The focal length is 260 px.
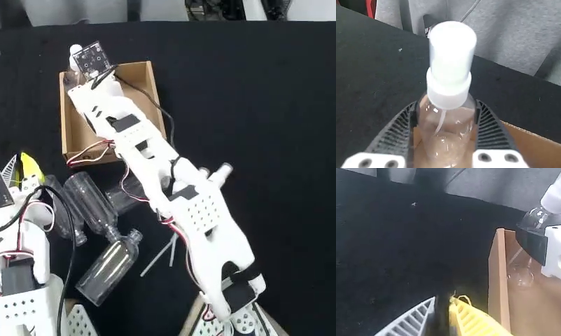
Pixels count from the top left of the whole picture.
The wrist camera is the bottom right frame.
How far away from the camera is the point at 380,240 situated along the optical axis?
35.0cm

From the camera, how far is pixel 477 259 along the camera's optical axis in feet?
1.138

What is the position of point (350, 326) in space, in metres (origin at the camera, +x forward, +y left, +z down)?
(0.248, 0.090, 0.069)

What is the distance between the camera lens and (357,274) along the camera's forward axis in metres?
0.299

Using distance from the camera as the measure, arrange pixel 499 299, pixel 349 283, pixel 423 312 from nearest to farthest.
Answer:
pixel 423 312
pixel 499 299
pixel 349 283

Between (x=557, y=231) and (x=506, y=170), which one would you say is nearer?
(x=557, y=231)

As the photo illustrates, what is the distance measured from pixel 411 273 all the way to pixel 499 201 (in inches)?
12.05

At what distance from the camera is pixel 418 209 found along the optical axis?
1.397 ft

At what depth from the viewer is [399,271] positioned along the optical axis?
31.1cm

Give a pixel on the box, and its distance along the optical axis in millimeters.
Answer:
[497, 275], 263 millimeters

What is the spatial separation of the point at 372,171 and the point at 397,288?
33.7 centimetres

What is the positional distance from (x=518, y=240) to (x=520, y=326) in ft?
0.305

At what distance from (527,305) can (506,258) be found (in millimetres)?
70

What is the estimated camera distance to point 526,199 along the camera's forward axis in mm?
537

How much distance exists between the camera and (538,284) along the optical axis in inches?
12.18

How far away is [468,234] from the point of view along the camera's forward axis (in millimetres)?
392

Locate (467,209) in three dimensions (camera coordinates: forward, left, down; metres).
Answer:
(0.449, -0.032, -0.073)

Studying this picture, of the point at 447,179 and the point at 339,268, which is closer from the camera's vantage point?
the point at 339,268
